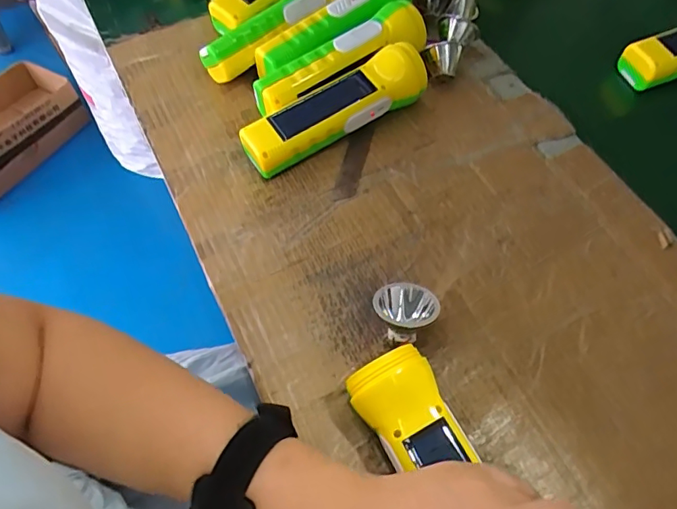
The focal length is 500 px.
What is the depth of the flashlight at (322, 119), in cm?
42.8
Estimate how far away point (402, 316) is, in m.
0.332
